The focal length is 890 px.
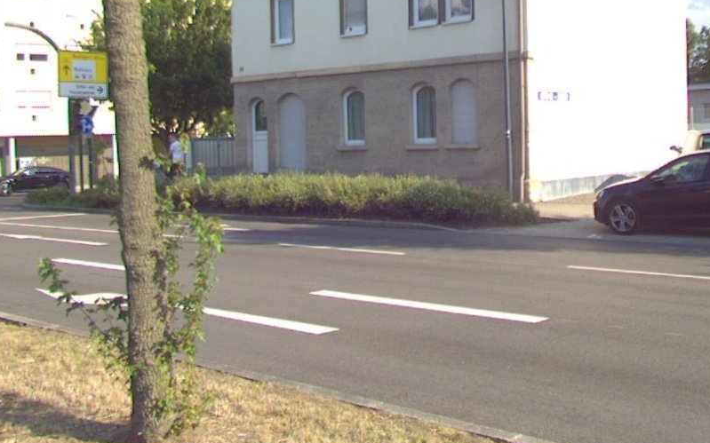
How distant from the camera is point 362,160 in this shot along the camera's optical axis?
24.5 meters

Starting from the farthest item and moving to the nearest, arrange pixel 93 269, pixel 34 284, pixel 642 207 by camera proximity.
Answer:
pixel 642 207, pixel 93 269, pixel 34 284

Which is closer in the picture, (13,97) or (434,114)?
(434,114)

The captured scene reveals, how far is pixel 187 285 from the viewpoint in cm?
1159

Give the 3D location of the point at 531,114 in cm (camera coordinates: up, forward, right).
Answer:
(246, 2070, 423)

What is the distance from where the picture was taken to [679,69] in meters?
26.5

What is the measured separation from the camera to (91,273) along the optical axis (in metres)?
13.0

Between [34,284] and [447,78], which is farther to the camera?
[447,78]

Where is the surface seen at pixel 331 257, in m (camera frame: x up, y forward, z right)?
(-0.55, 14.59, -0.36)

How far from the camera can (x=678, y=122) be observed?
1049 inches

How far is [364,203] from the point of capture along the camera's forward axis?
20.0 metres

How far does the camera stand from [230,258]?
1471 cm

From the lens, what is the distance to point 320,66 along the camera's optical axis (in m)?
25.3

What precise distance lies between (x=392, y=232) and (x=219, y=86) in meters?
18.2

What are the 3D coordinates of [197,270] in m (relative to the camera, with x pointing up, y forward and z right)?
(-0.67, 13.17, -2.25)

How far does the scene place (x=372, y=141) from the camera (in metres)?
24.2

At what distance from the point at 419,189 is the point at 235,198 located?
6.16m

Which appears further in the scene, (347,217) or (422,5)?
(422,5)

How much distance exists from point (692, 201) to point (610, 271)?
350 cm

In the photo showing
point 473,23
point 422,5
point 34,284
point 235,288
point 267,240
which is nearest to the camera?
point 235,288

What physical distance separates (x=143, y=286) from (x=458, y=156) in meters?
12.2

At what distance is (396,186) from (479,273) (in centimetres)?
1192

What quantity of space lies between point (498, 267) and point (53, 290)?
5.79 meters
